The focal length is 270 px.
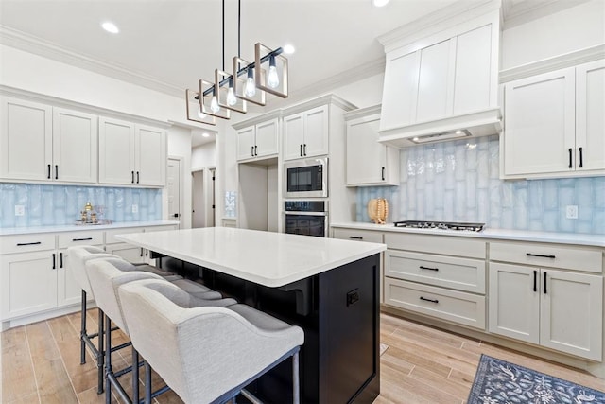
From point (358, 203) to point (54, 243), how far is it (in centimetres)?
349

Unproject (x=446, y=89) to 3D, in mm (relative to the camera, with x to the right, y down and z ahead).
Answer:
(1371, -1070, 2592)

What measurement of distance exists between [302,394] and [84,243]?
2978mm

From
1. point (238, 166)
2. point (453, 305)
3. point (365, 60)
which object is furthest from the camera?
point (238, 166)

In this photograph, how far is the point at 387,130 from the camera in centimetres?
292

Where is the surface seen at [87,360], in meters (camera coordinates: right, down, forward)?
(-1.65, 1.21, 2.09)

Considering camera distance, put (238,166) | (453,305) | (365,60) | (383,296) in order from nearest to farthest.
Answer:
(453,305) < (383,296) < (365,60) < (238,166)

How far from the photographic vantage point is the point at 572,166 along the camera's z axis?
2.14m

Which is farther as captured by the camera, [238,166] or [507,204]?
[238,166]

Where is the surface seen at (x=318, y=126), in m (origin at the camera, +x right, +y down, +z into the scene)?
(0.20, -0.96, 3.45)

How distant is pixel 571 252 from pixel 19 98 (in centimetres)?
517

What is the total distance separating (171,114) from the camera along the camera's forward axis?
14.5ft

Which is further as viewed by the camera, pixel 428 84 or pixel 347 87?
pixel 347 87

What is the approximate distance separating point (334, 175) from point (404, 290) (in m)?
1.52

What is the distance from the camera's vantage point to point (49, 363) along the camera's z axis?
203 centimetres

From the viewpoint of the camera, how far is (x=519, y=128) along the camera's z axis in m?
2.36

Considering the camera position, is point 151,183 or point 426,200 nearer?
point 426,200

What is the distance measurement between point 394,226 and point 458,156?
3.35 ft

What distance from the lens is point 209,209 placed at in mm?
6992

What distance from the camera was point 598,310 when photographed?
73.2 inches

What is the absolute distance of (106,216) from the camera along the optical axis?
3.75 metres

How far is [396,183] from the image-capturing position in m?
3.30

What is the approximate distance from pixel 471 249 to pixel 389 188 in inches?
49.9
